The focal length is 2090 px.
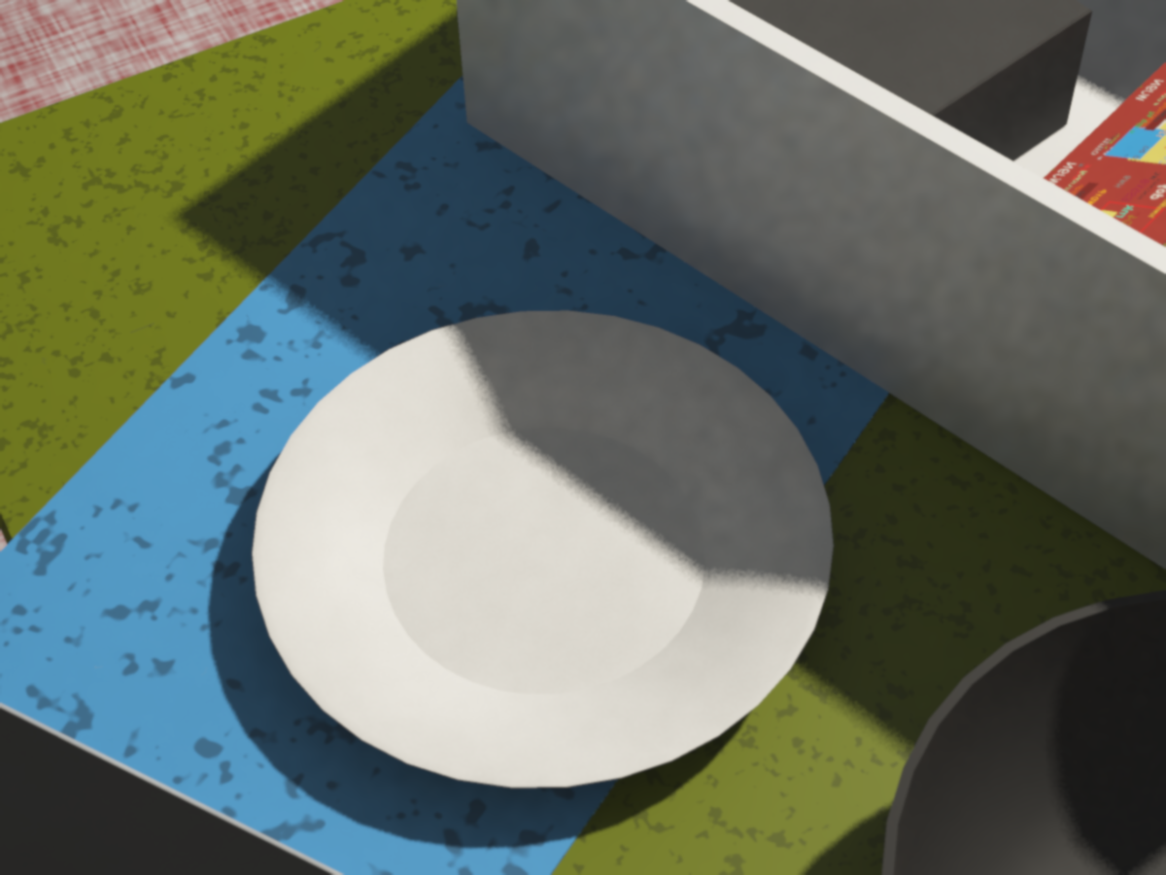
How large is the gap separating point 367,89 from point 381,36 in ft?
0.101

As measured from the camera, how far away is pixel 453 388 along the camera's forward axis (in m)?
0.704

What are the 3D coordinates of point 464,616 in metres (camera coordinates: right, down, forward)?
(-0.037, 0.056, 0.657)

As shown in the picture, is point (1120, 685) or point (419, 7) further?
point (419, 7)

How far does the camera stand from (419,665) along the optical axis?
25.36 inches

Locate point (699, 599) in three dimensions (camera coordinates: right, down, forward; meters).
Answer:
(0.037, 0.051, 0.659)

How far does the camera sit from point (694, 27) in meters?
0.665

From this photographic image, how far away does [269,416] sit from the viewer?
0.713 metres

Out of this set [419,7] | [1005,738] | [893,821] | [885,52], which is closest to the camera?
[893,821]

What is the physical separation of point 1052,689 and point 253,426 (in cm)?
28.0

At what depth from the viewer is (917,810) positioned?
0.574m

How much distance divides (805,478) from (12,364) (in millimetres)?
281

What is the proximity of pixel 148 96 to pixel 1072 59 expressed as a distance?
0.351 m

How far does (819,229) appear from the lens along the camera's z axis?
26.95 inches

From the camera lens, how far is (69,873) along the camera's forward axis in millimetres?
602

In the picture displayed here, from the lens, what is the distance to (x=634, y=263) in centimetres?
75.3

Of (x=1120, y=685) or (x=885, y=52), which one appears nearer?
(x=1120, y=685)

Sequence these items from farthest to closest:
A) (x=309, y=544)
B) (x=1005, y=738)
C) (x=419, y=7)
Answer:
(x=419, y=7), (x=309, y=544), (x=1005, y=738)

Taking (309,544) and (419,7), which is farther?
(419,7)

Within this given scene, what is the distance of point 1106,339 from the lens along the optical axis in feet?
2.032

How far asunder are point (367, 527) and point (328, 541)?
0.049 ft

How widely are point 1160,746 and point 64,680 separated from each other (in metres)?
0.333

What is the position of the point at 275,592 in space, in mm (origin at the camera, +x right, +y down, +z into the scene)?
(-95, 48, 648)
